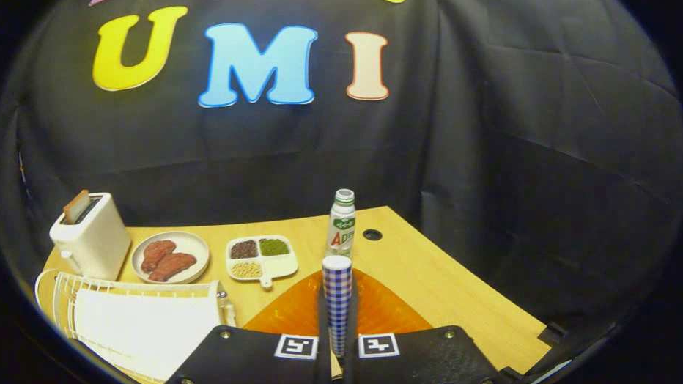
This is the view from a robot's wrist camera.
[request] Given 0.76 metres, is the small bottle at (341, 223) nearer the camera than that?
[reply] yep
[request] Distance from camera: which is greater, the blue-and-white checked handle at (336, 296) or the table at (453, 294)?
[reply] the table
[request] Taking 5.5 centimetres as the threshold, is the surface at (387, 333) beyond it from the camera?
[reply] yep
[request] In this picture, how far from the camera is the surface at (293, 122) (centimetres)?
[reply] 70.2 centimetres
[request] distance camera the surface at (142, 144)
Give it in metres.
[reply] 0.492 metres
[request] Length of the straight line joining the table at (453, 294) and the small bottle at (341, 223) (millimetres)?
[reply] 279 millimetres
